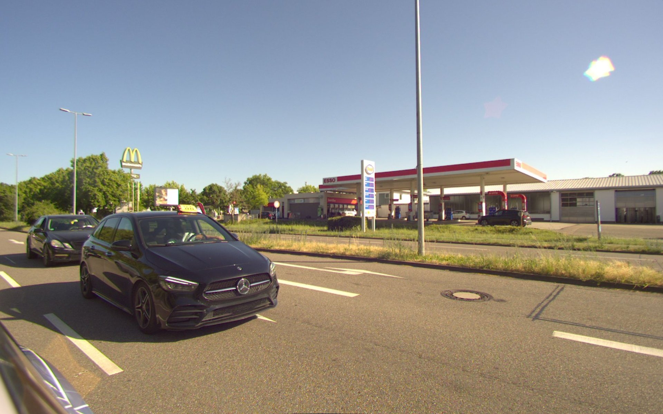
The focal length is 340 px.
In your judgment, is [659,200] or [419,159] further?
[659,200]

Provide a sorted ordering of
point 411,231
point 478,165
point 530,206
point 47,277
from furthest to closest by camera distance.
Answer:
point 530,206
point 478,165
point 411,231
point 47,277

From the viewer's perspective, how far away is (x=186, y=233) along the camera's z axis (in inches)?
248

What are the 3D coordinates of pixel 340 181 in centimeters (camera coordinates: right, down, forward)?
(181, -299, 4392)

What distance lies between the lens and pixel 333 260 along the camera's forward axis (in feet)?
34.3

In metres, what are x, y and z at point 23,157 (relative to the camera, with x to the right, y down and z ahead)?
(-45.38, -7.04, 51.70)

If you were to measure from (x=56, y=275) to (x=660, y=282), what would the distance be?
1295 centimetres

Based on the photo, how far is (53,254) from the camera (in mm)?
9410

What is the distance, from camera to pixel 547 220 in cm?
4889

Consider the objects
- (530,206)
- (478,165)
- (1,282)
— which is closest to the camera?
(1,282)

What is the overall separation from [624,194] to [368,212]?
36.3 meters

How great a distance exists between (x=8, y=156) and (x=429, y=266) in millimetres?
64950

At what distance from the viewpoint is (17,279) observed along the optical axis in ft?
26.8

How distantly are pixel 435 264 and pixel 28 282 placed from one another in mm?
9559

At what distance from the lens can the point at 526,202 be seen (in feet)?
135

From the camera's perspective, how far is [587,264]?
731 centimetres

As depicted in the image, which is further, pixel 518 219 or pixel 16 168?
pixel 16 168

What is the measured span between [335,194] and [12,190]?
171 ft

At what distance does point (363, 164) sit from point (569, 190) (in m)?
33.7

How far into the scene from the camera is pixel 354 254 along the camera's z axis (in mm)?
10688

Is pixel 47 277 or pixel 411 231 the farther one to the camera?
pixel 411 231

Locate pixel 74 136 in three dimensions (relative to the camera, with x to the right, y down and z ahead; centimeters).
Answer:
(-2193, -590, 3004)

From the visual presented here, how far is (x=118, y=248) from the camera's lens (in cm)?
466
